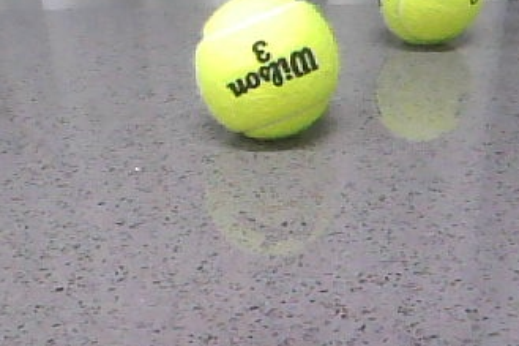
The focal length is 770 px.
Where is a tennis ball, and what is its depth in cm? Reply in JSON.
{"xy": [267, 52], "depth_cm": 34.3}
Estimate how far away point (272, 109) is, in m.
0.352
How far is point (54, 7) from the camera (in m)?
0.638
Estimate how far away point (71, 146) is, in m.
0.381
